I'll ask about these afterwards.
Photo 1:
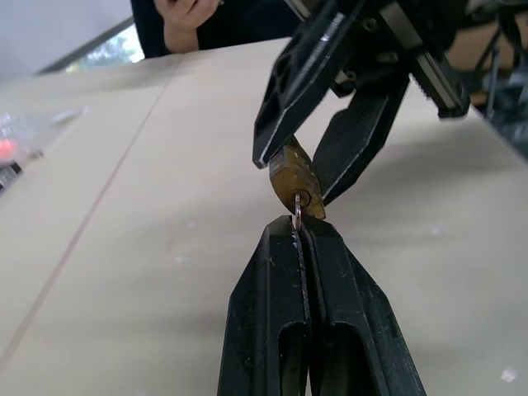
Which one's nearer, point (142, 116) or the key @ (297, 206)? the key @ (297, 206)
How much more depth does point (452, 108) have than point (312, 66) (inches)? 1.3 inches
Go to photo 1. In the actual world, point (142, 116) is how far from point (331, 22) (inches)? 14.1 inches
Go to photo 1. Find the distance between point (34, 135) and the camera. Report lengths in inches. 16.3 inches
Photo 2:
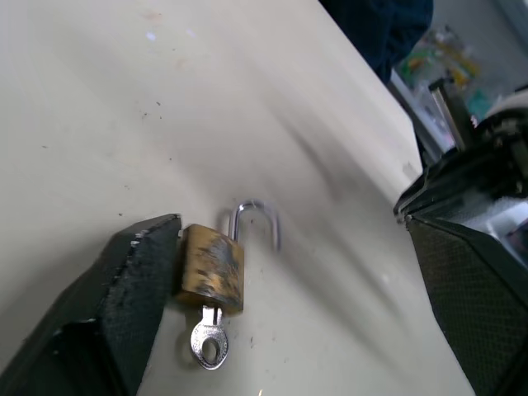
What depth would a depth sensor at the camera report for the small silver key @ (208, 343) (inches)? 3.6 inches
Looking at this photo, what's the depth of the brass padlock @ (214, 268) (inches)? 3.9 inches
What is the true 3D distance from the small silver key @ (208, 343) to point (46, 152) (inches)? 2.8 inches
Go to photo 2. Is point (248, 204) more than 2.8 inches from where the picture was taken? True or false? true
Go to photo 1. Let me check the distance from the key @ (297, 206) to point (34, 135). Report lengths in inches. 17.6 inches
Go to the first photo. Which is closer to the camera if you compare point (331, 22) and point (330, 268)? point (330, 268)
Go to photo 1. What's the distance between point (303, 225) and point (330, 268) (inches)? 0.8 inches
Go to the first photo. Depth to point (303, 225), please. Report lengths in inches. 3.4 inches
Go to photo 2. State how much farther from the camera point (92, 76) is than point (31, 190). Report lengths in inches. 1.3 inches
